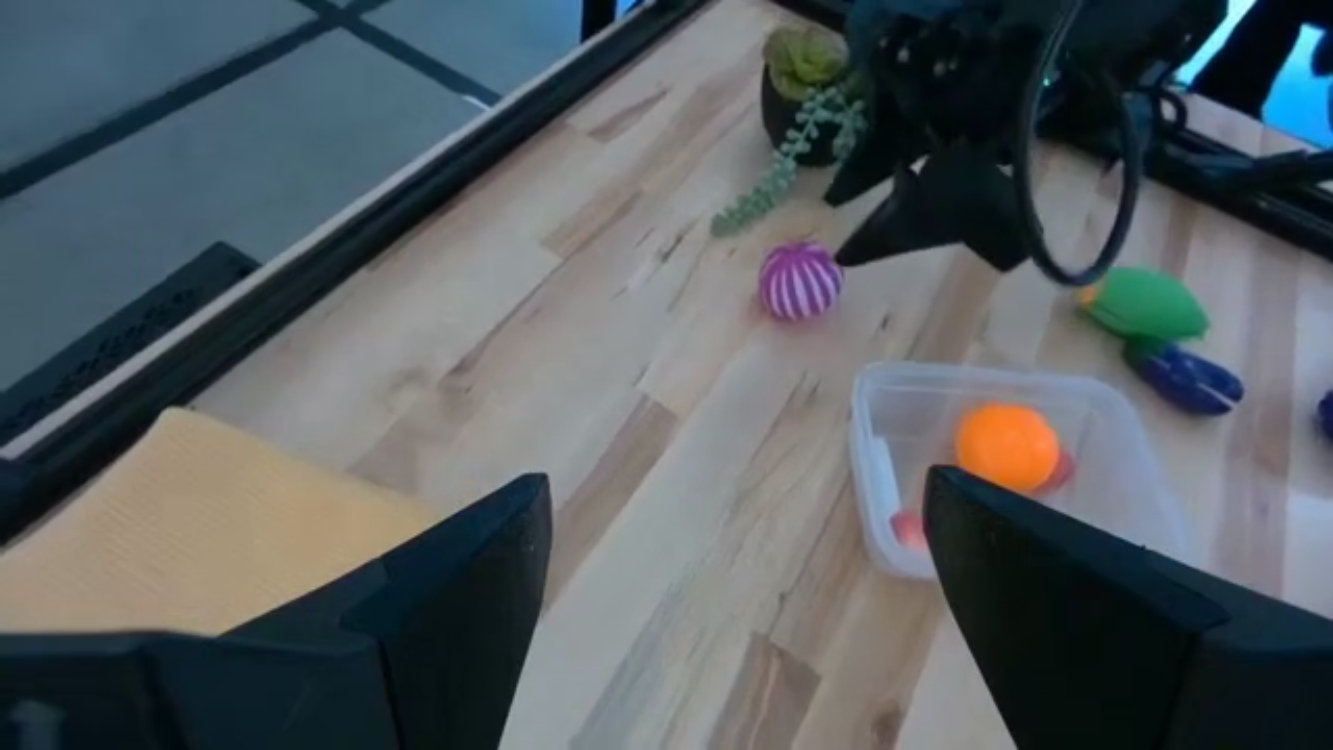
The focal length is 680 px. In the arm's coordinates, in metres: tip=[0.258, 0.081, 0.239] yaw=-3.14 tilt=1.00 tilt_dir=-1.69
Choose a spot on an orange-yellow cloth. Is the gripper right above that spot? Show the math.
Orange-yellow cloth: pixel (215, 528)
Going straight down, the gripper lands at: (599, 742)
Gap right in the picture ≈ -0.179 m
Gap up in the picture ≈ 0.075 m
Picture right, in the arm's axes = (cos(yaw), sin(yaw)) = (cos(-3.14), sin(-3.14)) = (-1.000, -0.002)
Picture up, in the arm's axes = (-sin(yaw), cos(yaw)) = (0.002, -1.000)
Move = gap right × picture right + gap up × picture up = -0.179 × (-1.000, -0.002) + 0.075 × (0.002, -1.000) = (0.179, -0.075) m
Target = tip + move = (0.258, 0.081) + (0.179, -0.075) = (0.437, 0.006) m
Length of the move = √(0.179² + (-0.075)²) = 0.194 m
Lined up (within 0.02 m)? 0.194 ≥ 0.02, so no
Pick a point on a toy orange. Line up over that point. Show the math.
Toy orange: pixel (1007, 444)
Going straight down, the gripper lands at: (599, 742)
Gap right in the picture ≈ 0.211 m
Gap up in the picture ≈ 0.145 m
Picture right, in the arm's axes = (cos(yaw), sin(yaw)) = (cos(-3.14), sin(-3.14)) = (-1.000, -0.002)
Picture up, in the arm's axes = (-sin(yaw), cos(yaw)) = (0.002, -1.000)
Move = gap right × picture right + gap up × picture up = 0.211 × (-1.000, -0.002) + 0.145 × (0.002, -1.000) = (-0.211, -0.145) m
Target = tip + move = (0.258, 0.081) + (-0.211, -0.145) = (0.047, -0.064) m
Length of the move = √((-0.211)² + (-0.145)²) = 0.256 m
Lined up before the move (within 0.02 m)? 0.256 ≥ 0.02, so no
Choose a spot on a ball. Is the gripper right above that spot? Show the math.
Ball: pixel (798, 271)
Going straight down, the gripper lands at: (599, 742)
Gap right in the picture ≈ 0.103 m
Gap up in the picture ≈ 0.259 m
Picture right, in the arm's axes = (cos(yaw), sin(yaw)) = (cos(-3.14), sin(-3.14)) = (-1.000, -0.002)
Picture up, in the arm's axes = (-sin(yaw), cos(yaw)) = (0.002, -1.000)
Move = gap right × picture right + gap up × picture up = 0.103 × (-1.000, -0.002) + 0.259 × (0.002, -1.000) = (-0.102, -0.259) m
Target = tip + move = (0.258, 0.081) + (-0.102, -0.259) = (0.156, -0.178) m
Length of the move = √((-0.102)² + (-0.259)²) = 0.278 m
Lined up (within 0.02 m)? 0.278 ≥ 0.02, so no
